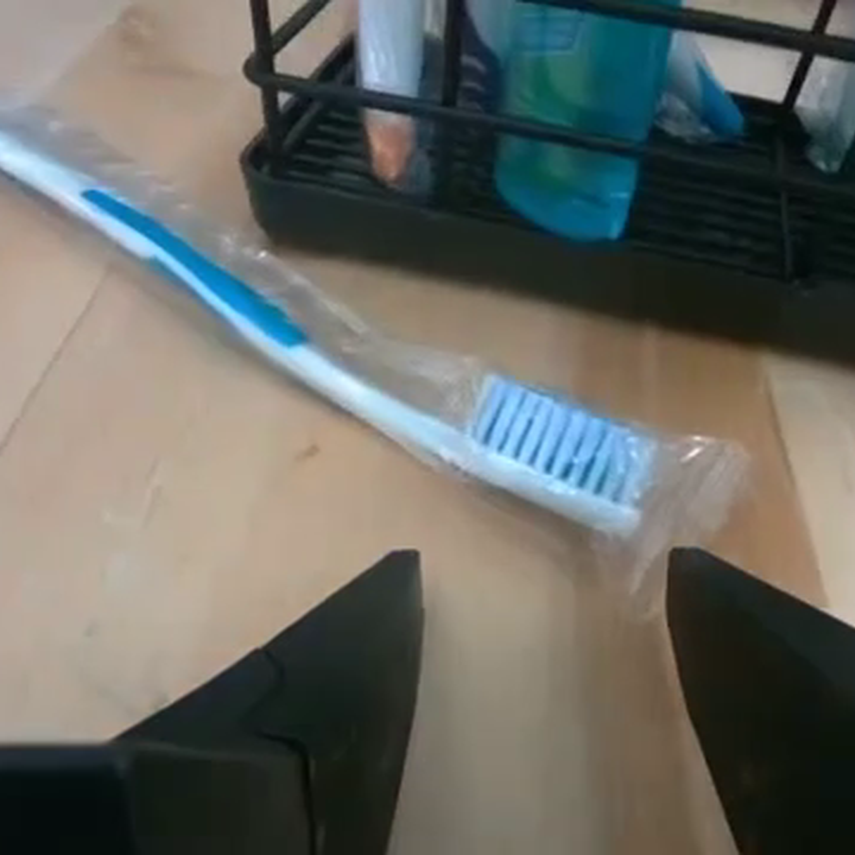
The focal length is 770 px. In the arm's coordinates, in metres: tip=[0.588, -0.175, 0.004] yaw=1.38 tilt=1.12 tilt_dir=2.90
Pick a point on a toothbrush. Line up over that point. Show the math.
Toothbrush: at (554, 452)
Where the gripper would land: (545, 597)
Error right in the picture ≈ 0.002 m
Error up in the picture ≈ 0.022 m
Picture right, in the arm's axes = (cos(yaw), sin(yaw)) = (cos(1.38), sin(1.38)) = (0.190, 0.982)
Picture up, in the arm's axes = (-sin(yaw), cos(yaw)) = (-0.982, 0.190)
Move = error right × picture right + error up × picture up = 0.002 × (0.190, 0.982) + 0.022 × (-0.982, 0.190) = (-0.021, 0.006) m
New position = tip + move = (0.588, -0.175) + (-0.021, 0.006) = (0.567, -0.169) m
Length of the move = √((-0.021)² + 0.006²) = 0.022 m
Lined up to begin with (within 0.02 m)? 0.022 ≥ 0.02, so no
